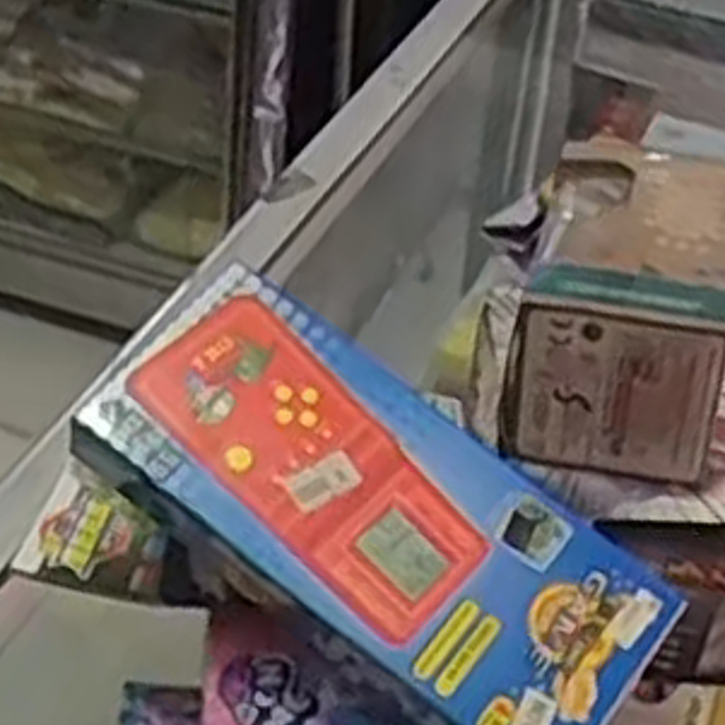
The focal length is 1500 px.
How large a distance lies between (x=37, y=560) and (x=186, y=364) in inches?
3.53

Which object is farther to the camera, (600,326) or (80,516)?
(80,516)

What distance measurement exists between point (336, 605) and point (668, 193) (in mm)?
183

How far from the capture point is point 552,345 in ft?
1.52

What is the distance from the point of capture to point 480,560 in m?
0.44

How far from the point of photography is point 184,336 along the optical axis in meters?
0.46

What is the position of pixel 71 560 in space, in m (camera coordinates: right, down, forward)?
(-0.095, 0.064, 0.491)

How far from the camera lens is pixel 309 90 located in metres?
1.65

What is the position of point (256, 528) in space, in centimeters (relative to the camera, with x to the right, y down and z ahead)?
(-3.0, 4.8, 43.1)

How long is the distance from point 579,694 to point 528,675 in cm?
1.5

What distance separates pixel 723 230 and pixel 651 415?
0.216 ft

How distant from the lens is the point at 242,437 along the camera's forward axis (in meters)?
0.44

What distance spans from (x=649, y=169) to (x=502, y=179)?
69.6cm

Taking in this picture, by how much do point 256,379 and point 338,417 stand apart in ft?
0.09

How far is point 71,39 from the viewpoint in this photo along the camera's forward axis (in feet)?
6.90

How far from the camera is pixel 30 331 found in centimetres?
221.5

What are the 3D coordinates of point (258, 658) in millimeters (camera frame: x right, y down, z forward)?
(-32, 92, 464)

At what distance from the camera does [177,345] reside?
18.05 inches

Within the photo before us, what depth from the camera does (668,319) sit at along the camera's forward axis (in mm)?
451
